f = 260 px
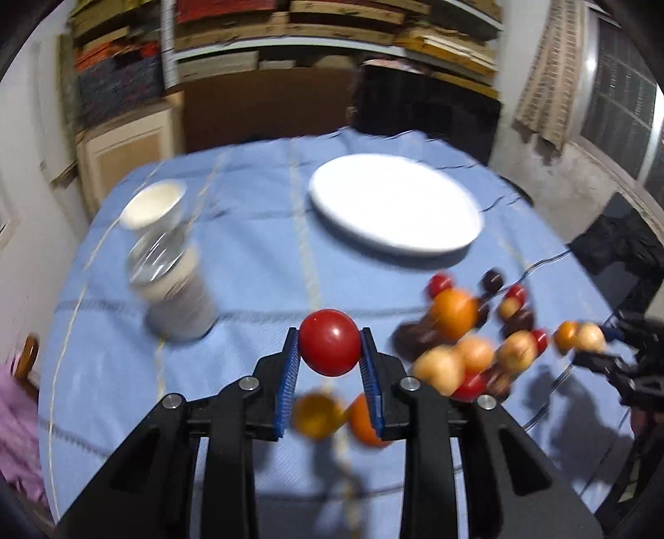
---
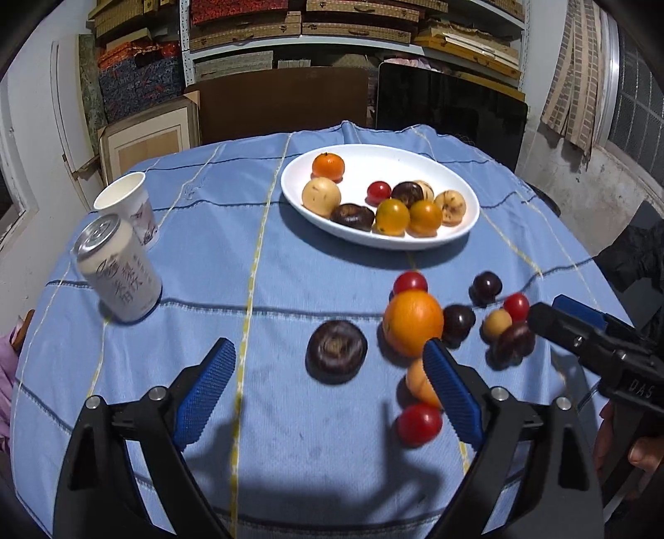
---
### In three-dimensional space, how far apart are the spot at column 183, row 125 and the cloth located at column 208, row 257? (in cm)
Estimated: 111.6 centimetres.

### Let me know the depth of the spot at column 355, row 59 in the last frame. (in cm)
Depth: 94.8 centimetres.

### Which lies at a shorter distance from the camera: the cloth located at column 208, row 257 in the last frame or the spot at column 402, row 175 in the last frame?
The cloth located at column 208, row 257 in the last frame is closer to the camera.

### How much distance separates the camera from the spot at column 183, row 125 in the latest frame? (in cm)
Close to 92.1 centimetres.

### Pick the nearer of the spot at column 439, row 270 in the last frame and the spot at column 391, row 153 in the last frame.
The spot at column 439, row 270 in the last frame is closer to the camera.

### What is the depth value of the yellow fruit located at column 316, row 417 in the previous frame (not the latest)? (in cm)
Somewhere near 15.1 centimetres.

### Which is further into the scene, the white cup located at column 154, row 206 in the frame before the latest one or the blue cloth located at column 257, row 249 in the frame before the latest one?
The farther one is the blue cloth.

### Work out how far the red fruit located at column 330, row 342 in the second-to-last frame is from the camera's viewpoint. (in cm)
About 10.4 centimetres from the camera.

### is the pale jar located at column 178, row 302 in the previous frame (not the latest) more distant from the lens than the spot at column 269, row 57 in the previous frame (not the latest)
no

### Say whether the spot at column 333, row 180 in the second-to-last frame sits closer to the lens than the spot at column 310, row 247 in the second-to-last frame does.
no

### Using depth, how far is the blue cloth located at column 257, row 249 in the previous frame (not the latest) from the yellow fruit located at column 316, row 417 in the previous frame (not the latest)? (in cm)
I get 20.1 centimetres.

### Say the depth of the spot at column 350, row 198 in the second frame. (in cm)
It's roughly 31.8 centimetres from the lens.

